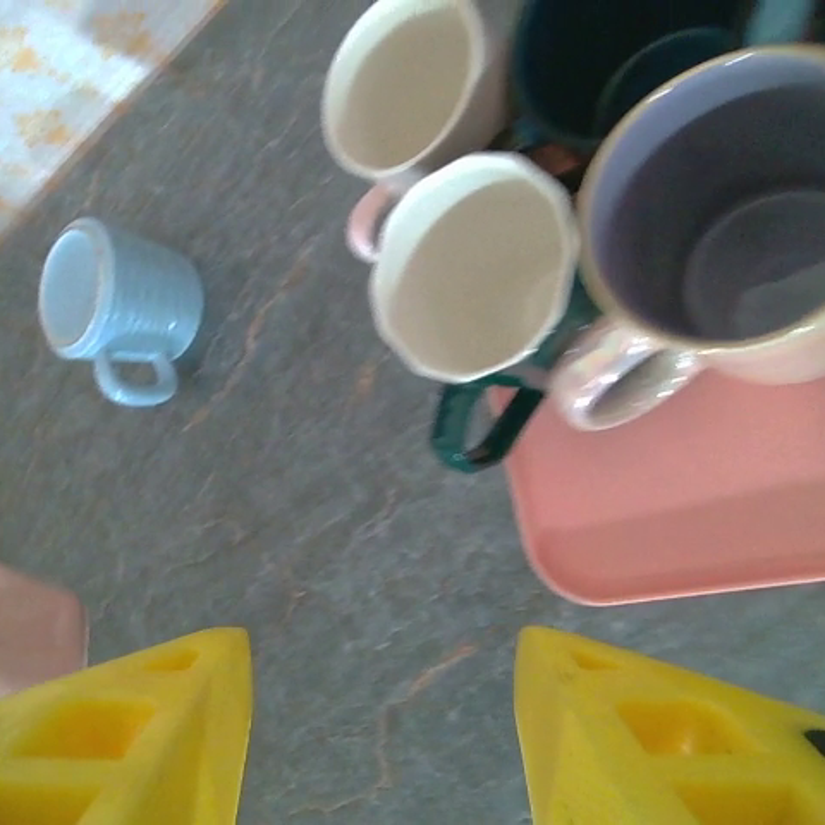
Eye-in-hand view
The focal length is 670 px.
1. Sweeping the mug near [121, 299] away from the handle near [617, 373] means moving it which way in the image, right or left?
left
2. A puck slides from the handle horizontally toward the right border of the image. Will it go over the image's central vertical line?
no
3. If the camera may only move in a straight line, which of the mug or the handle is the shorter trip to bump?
the handle
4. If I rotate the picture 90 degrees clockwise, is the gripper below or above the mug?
below
